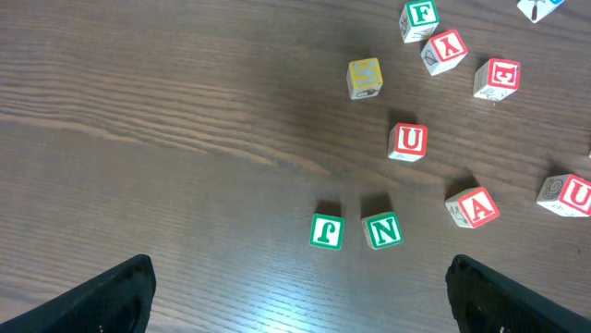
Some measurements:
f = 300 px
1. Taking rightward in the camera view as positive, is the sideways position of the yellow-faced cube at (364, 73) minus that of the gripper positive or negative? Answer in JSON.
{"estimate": "positive"}
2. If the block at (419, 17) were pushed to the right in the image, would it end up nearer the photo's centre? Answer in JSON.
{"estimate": "no"}
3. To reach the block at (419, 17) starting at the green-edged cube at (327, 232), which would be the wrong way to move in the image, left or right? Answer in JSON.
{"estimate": "left"}
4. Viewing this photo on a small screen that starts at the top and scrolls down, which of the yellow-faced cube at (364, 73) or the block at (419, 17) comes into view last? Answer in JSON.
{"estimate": "the yellow-faced cube"}
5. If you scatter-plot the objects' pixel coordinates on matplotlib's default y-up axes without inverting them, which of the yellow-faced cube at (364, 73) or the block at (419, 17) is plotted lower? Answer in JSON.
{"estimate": "the block"}
